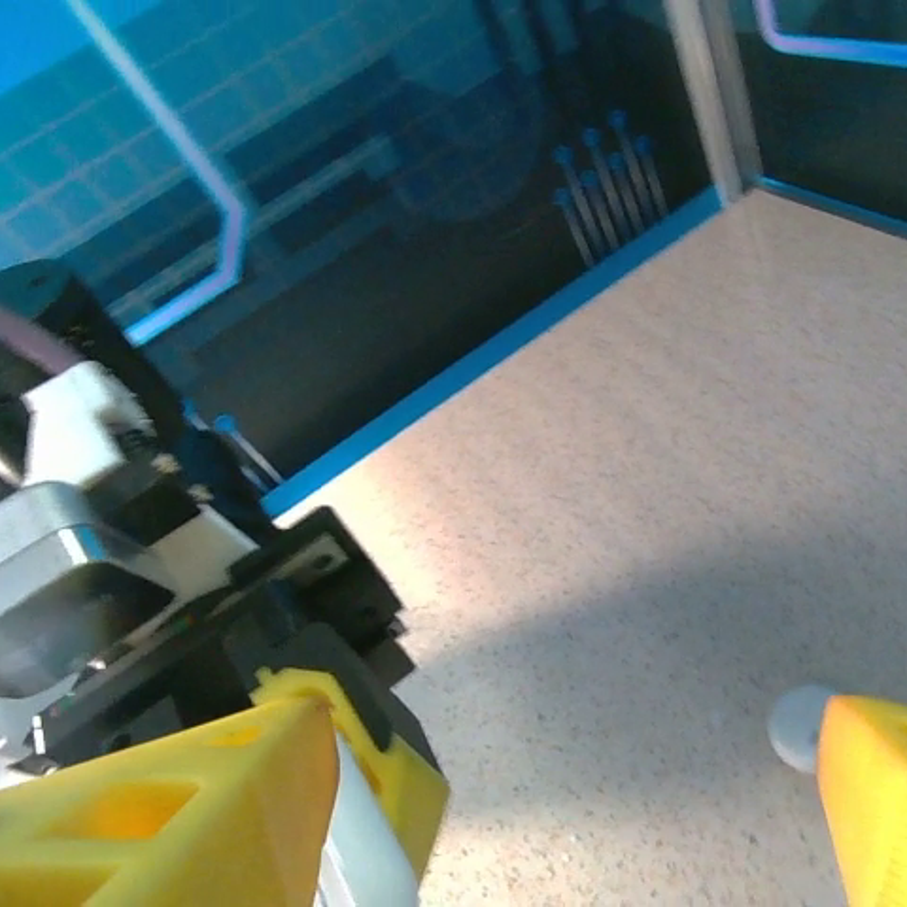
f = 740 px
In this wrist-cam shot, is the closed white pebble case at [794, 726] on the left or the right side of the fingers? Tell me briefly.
Easy: right.

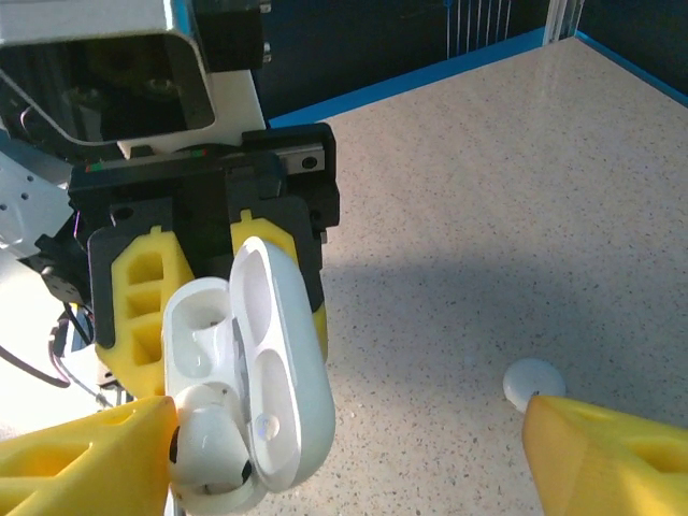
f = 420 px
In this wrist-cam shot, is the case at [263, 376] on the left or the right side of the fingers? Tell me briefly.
Easy: left.

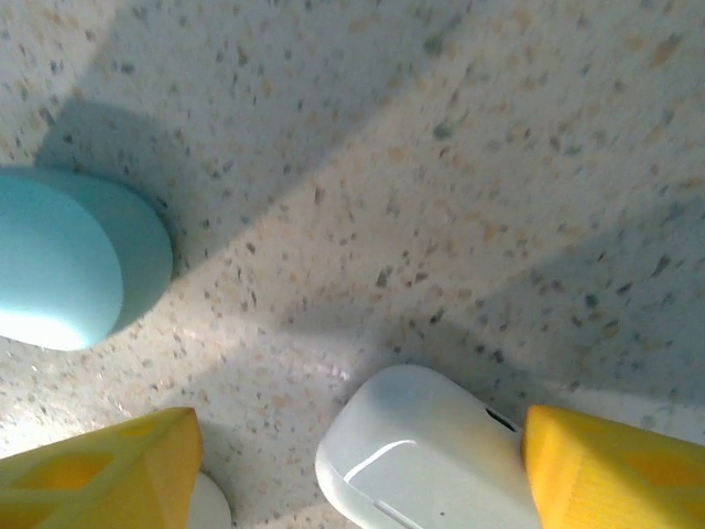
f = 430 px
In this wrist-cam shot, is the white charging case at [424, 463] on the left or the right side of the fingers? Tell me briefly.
Easy: right.

